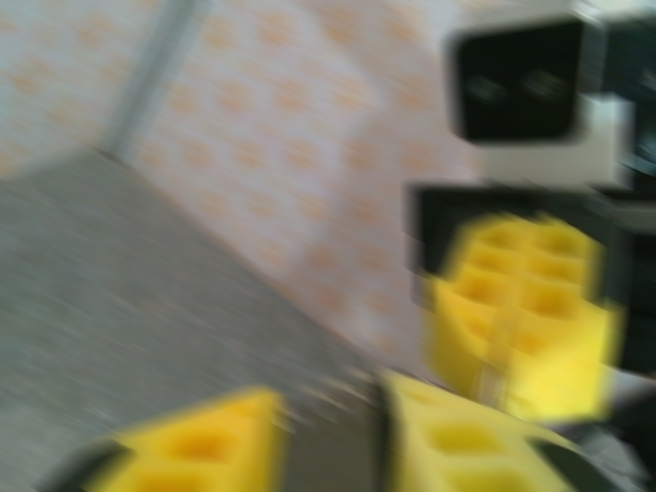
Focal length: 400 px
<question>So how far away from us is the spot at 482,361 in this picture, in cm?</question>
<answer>10.0 centimeters</answer>
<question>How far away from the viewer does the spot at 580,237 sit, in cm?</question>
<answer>12.2 centimeters</answer>
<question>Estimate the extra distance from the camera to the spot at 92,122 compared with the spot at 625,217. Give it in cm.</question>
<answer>48.9 centimeters</answer>
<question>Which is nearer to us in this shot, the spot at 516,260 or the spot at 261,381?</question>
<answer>the spot at 516,260</answer>
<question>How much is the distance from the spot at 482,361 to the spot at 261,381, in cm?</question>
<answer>53.3 centimeters</answer>
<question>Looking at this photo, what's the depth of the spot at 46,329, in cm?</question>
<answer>44.7 centimeters</answer>
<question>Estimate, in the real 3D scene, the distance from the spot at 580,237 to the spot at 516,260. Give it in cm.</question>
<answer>2.1 centimeters</answer>
